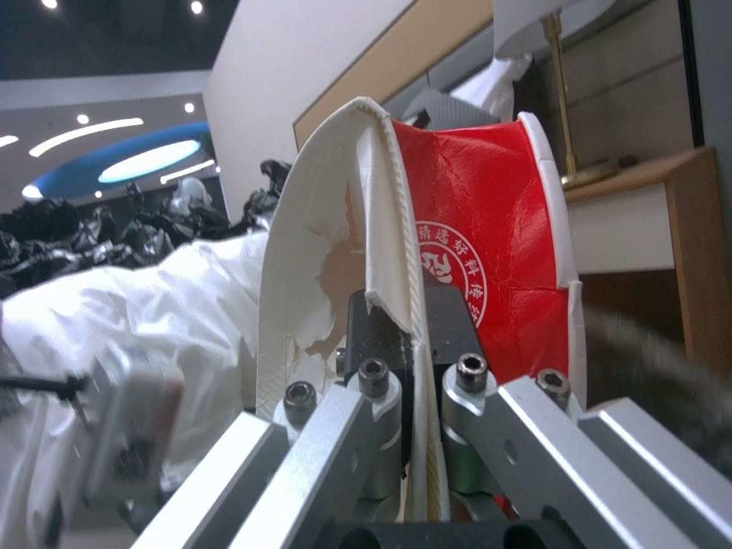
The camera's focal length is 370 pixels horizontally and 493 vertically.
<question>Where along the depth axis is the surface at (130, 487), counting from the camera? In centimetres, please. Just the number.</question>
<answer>49.8</answer>
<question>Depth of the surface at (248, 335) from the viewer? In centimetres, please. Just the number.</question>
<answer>59.8</answer>
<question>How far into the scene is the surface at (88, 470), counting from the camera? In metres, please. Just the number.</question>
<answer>0.452</answer>
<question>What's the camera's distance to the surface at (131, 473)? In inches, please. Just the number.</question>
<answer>19.5</answer>
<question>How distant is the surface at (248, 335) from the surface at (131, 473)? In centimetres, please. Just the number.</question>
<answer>20.8</answer>
